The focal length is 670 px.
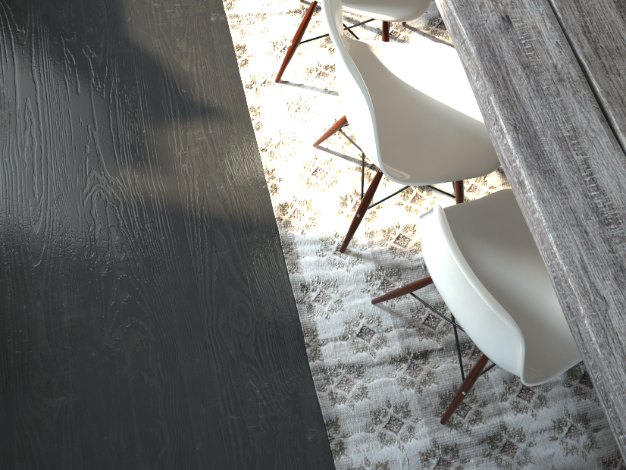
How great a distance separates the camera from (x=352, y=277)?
2.03 metres

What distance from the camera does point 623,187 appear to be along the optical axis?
1320 mm

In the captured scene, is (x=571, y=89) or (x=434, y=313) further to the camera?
(x=434, y=313)

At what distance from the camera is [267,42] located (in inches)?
93.8

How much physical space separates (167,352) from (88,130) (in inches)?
31.4

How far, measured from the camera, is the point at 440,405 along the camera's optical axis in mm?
1883

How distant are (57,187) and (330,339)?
96 centimetres

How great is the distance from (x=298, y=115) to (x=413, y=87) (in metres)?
0.52

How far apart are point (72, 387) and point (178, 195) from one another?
0.65 m

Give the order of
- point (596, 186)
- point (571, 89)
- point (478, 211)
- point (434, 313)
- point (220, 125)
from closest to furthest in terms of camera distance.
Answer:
point (596, 186), point (571, 89), point (478, 211), point (434, 313), point (220, 125)

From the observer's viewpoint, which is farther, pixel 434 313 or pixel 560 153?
pixel 434 313

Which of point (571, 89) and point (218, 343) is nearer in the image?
point (571, 89)

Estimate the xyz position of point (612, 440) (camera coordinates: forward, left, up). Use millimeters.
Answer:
(1893, -834, -571)

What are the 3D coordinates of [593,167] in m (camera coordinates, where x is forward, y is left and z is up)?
(1.33, -0.55, 0.13)

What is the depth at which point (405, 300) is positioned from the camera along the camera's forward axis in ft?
6.61

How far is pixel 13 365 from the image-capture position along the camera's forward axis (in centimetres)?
181

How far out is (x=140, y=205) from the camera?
6.77 ft

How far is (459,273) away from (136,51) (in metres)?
1.52

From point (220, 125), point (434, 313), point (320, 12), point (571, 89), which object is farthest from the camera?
point (320, 12)

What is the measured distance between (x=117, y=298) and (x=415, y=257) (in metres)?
0.90

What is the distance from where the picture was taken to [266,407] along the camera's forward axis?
1835mm

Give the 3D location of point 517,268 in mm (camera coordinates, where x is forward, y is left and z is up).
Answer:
(1654, -497, -82)

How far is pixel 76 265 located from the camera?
1955 millimetres
